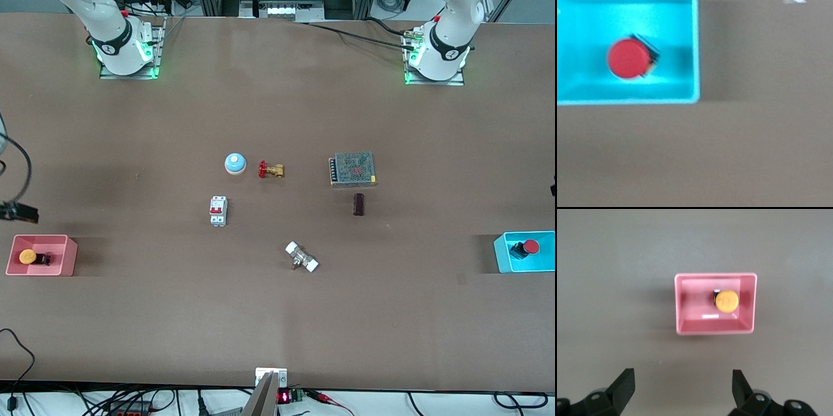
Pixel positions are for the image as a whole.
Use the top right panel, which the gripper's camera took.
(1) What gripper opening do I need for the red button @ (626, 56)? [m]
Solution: 0.040 m.
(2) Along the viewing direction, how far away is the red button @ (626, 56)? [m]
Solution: 0.409 m.
